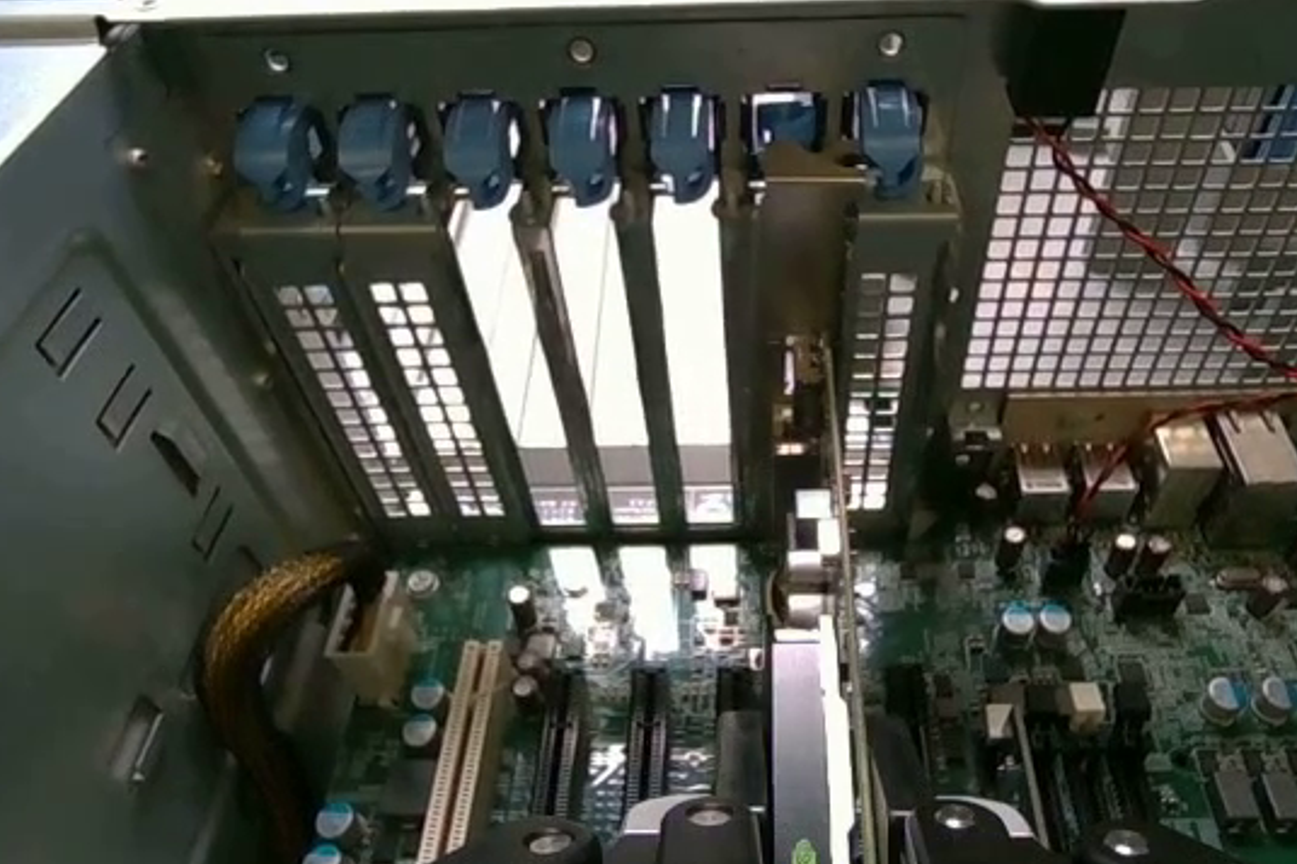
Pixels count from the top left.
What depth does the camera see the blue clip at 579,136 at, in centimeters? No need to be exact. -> 18 cm.
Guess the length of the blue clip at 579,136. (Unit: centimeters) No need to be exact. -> 2 cm.
